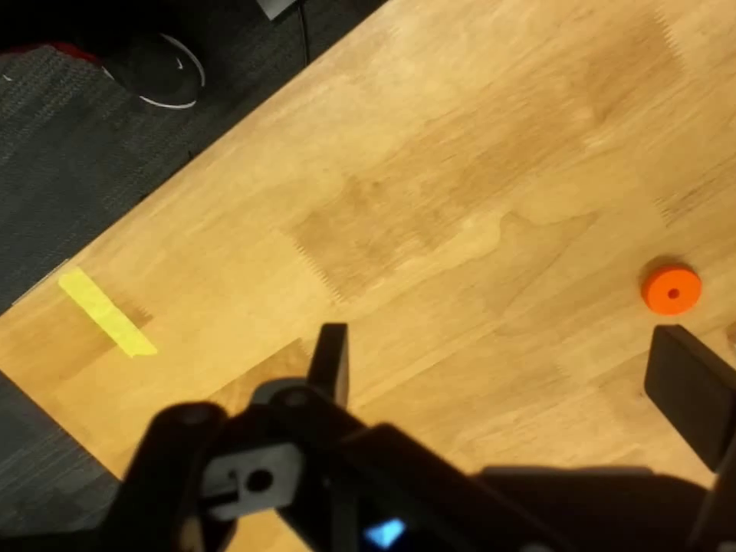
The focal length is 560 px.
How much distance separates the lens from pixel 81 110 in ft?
4.103

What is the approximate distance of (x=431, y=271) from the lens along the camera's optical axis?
0.405 meters

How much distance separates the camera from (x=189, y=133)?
1.239 m

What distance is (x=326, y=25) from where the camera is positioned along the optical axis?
111.1 centimetres

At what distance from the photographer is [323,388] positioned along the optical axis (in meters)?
0.123

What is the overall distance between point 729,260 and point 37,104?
4.452 ft

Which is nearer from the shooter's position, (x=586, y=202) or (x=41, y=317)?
(x=586, y=202)

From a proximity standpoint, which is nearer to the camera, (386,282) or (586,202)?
(586,202)

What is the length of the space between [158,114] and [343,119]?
990 mm

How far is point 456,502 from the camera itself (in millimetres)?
78

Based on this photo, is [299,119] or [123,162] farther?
[123,162]

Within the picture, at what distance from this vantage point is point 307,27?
3.666 ft

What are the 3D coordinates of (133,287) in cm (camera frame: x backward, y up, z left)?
(-44.7, -0.9, 18.3)

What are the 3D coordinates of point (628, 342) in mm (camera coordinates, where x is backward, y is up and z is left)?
(-407, -49, -192)

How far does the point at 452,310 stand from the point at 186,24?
100.0cm

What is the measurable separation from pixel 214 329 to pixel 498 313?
0.222 metres

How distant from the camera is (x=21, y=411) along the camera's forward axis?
160.7cm

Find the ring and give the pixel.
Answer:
(671, 290)
